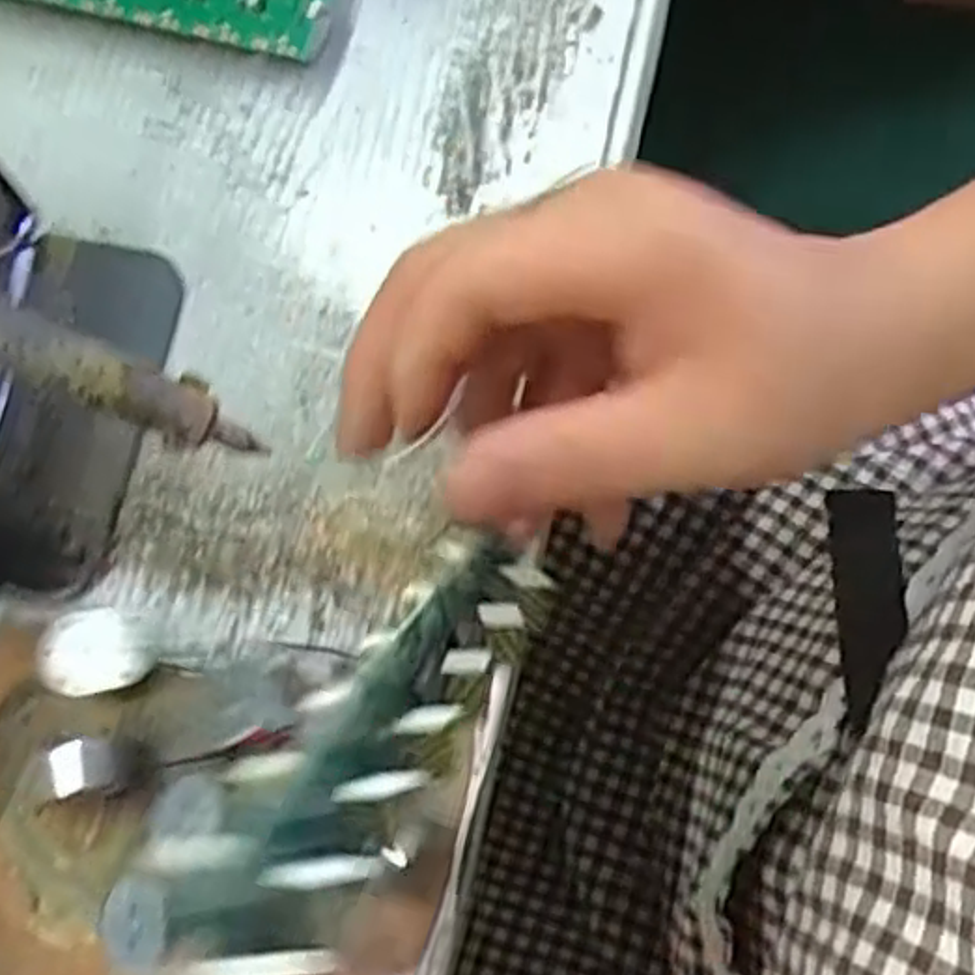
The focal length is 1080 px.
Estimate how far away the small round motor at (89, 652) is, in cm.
28.8
